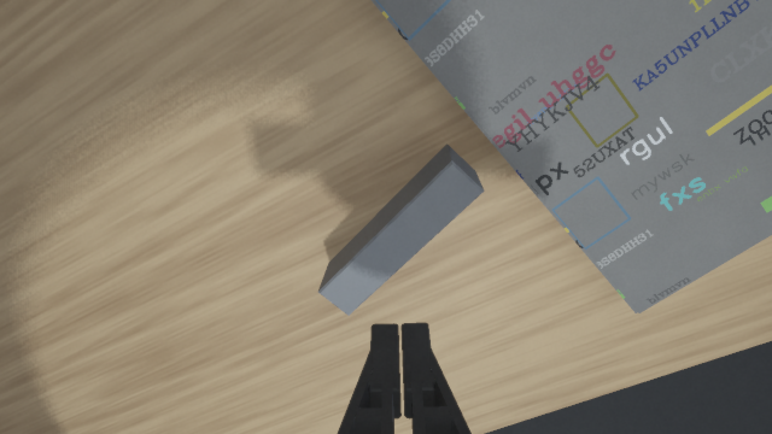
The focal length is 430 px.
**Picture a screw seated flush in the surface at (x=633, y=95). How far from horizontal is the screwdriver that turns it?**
90°

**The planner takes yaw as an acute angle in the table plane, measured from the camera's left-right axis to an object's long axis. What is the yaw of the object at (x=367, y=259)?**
48°

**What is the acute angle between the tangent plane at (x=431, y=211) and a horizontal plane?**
0°

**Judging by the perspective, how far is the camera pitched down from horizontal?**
67°

